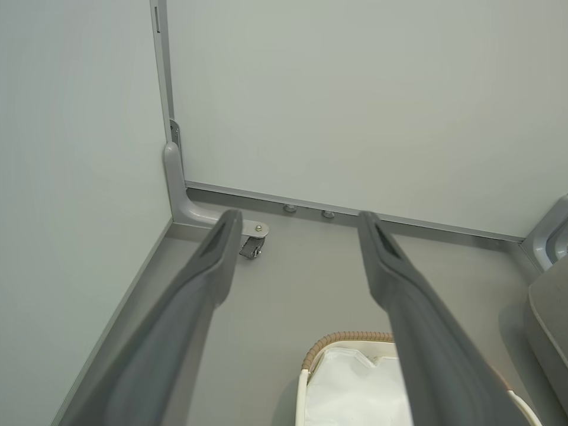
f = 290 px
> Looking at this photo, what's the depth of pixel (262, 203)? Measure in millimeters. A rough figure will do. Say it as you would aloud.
Eight hundred forty-four millimetres.
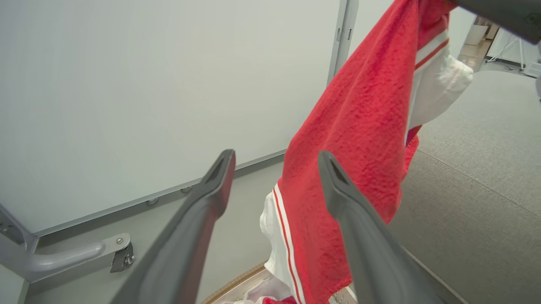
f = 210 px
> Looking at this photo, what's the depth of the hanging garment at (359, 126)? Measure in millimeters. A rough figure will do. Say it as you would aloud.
One hundred sixty-four millimetres.
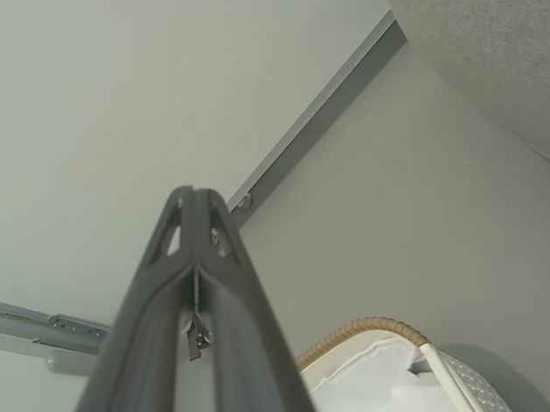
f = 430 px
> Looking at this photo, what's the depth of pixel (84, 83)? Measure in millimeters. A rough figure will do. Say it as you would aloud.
Five hundred seventy-six millimetres.
